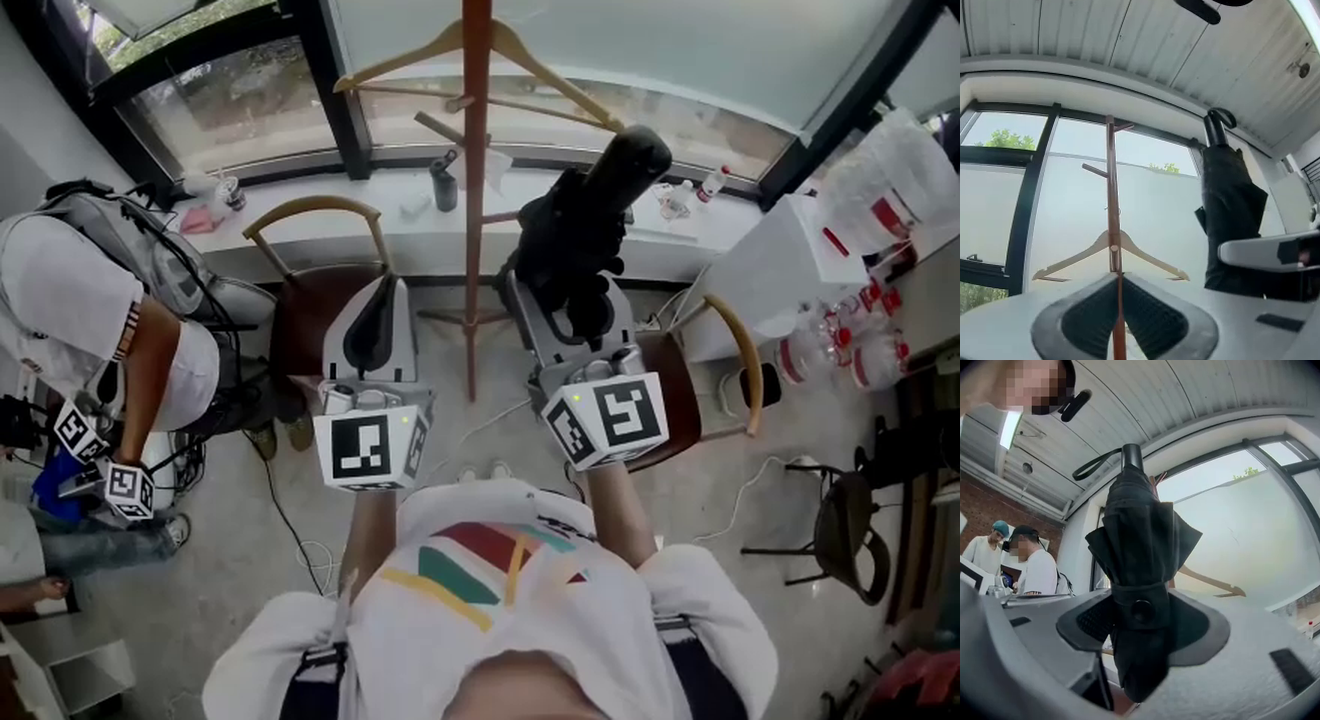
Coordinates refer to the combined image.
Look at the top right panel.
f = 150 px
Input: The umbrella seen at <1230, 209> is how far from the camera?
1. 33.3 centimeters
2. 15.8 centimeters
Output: 2.
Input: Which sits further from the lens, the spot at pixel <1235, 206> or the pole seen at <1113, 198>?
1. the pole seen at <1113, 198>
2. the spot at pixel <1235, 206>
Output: 1.
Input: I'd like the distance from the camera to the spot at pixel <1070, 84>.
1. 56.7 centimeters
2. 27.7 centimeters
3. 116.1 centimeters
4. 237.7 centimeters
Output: 3.
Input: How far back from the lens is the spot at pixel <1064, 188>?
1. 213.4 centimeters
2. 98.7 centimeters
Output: 2.
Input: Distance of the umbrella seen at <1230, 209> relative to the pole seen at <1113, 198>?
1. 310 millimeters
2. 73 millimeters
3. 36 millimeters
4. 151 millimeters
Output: 1.
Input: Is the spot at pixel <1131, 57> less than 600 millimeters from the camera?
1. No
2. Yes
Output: 1.
